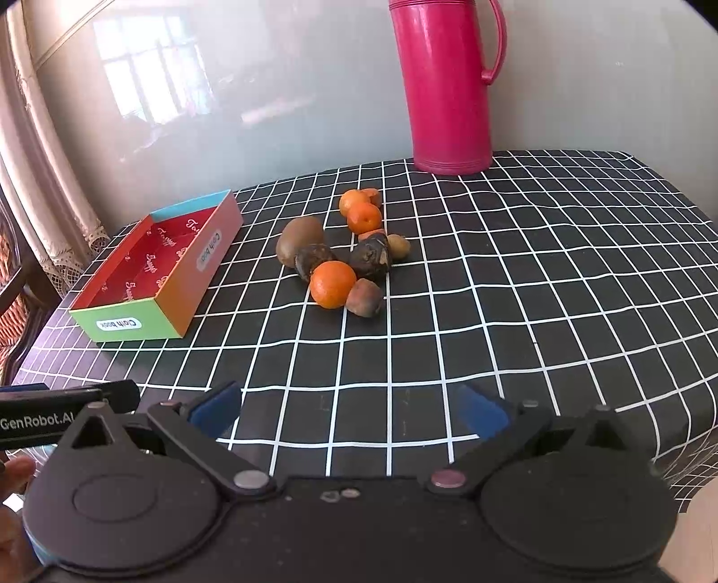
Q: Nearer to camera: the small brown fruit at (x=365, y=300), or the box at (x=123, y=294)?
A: The closer one is the small brown fruit.
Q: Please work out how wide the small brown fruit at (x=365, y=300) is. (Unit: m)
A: I'd estimate 0.029 meters.
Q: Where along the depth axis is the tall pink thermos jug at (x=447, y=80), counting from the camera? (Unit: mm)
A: That's 374 millimeters.
